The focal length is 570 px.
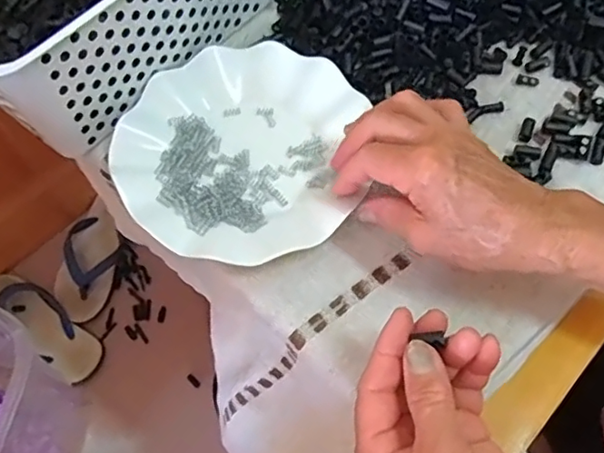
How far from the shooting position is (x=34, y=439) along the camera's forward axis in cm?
78.3

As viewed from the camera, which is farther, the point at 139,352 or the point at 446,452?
the point at 139,352

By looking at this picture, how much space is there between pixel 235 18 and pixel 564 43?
0.875 ft

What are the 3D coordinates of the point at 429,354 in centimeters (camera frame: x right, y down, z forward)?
(6.6, 6.6, 29.5)

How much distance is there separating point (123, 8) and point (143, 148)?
96 millimetres

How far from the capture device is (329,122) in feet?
1.401

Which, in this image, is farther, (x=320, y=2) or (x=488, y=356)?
(x=320, y=2)

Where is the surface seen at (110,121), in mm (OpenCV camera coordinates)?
(-143, -79, 424)

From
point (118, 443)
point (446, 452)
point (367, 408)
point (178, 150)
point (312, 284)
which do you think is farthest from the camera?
point (118, 443)

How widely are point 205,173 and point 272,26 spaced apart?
0.501ft

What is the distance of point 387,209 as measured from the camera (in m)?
0.364

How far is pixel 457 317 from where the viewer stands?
1.208 feet

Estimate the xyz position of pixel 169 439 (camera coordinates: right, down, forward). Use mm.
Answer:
(-203, 327, 871)

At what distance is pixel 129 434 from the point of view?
2.815 feet

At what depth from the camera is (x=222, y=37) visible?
46.8cm

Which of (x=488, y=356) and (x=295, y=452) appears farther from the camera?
(x=295, y=452)

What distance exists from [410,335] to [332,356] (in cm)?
6.3

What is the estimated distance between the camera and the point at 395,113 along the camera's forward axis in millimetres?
351

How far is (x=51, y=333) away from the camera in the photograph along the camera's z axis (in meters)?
0.849

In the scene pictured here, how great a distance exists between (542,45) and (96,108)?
350 mm

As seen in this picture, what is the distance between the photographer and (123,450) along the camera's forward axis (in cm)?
84.6

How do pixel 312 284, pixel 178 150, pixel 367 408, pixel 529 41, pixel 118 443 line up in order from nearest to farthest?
1. pixel 367 408
2. pixel 312 284
3. pixel 178 150
4. pixel 529 41
5. pixel 118 443

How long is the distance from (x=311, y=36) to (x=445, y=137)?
0.184 metres
